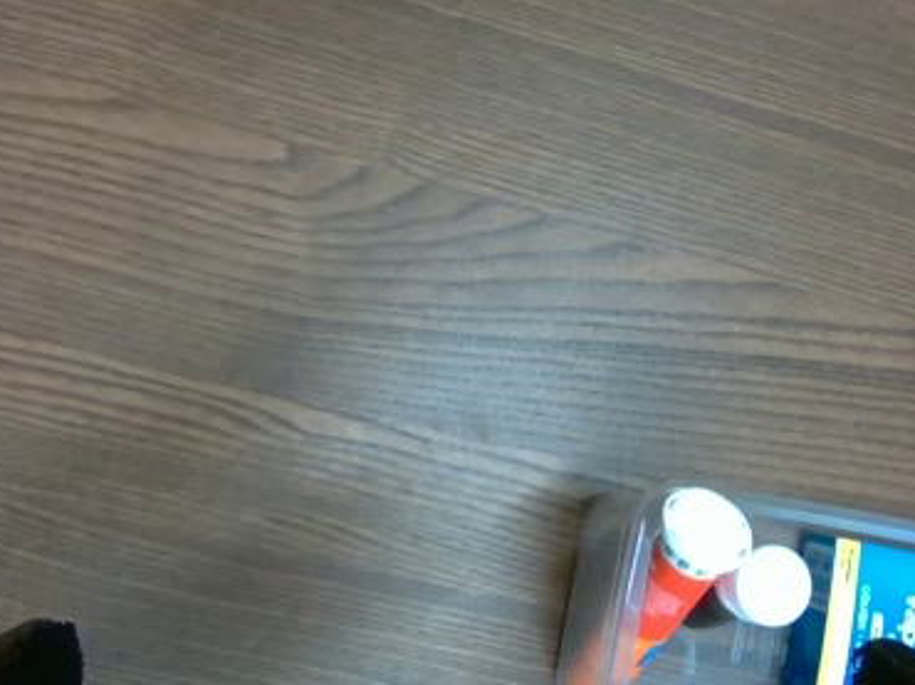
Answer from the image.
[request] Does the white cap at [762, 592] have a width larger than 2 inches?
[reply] No.
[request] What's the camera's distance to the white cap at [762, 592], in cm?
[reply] 29.4
